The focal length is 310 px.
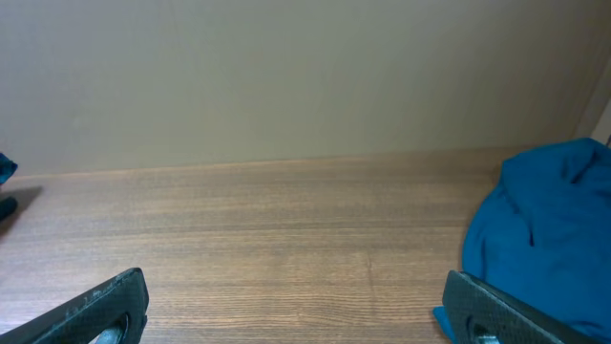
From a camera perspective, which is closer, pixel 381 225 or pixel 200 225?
pixel 381 225

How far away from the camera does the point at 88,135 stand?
616 millimetres

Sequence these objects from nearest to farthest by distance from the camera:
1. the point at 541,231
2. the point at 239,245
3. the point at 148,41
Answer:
1. the point at 541,231
2. the point at 239,245
3. the point at 148,41

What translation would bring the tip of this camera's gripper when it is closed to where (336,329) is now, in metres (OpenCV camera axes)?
(0.032, 0.110, 0.189)

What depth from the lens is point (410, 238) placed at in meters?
0.390

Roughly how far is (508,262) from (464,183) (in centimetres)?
21.2

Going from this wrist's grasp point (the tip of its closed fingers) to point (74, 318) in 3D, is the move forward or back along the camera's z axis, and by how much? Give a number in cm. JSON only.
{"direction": "back", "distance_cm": 3.1}

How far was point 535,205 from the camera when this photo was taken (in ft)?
1.199

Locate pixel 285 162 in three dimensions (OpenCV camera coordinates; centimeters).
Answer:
(-3.2, -1.7, 61.8)

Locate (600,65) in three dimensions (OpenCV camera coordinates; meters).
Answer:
(0.522, -0.185, 0.538)

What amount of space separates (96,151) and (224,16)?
0.385m

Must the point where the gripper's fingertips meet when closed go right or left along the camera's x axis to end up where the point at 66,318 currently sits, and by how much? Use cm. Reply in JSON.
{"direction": "left", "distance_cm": 4.8}

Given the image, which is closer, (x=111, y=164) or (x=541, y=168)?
(x=541, y=168)

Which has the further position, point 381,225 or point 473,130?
point 473,130

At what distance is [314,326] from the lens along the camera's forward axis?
0.288 meters

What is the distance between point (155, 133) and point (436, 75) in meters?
0.544

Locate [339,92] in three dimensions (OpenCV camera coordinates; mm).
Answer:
(68, -145, 568)

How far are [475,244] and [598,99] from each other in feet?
1.524

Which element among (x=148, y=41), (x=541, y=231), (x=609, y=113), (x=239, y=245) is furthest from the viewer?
(x=609, y=113)

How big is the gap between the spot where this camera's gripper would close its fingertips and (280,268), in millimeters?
276

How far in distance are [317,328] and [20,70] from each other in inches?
26.48

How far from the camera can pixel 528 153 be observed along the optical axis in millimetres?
494

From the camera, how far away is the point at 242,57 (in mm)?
540

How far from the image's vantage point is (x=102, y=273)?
1.222ft

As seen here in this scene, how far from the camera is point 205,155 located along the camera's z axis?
24.99 inches

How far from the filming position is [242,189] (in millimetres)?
535

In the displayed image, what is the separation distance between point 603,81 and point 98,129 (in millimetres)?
951
